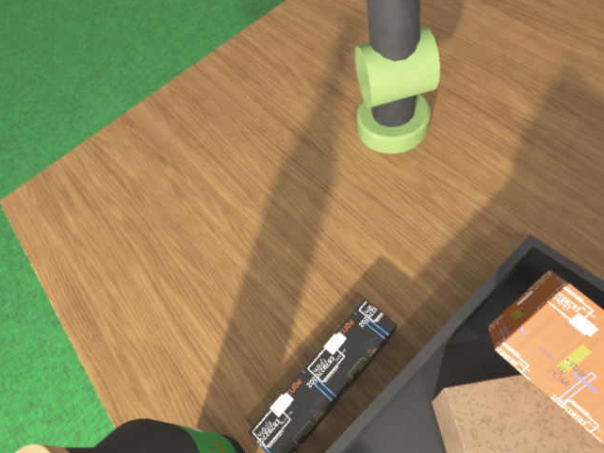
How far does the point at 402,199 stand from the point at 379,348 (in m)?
0.212

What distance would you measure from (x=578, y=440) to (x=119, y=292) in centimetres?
53.7

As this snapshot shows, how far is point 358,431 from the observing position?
1.311ft

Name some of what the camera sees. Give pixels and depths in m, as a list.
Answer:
- box (322, 382): 0.462 m

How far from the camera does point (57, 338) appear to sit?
5.005 feet

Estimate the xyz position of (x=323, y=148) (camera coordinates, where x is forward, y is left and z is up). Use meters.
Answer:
(0.661, -0.032, 0.117)

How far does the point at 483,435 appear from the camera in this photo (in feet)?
1.187

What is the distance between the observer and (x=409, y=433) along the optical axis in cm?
45.7

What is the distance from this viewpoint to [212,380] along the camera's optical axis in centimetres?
51.6

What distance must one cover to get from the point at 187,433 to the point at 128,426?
56 mm

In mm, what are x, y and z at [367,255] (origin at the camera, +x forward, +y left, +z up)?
(567, -84, -38)

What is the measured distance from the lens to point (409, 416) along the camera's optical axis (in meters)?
0.465

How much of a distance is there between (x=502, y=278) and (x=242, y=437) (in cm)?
32.8

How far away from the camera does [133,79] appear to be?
2.153 meters

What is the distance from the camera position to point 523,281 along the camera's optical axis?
51.9cm
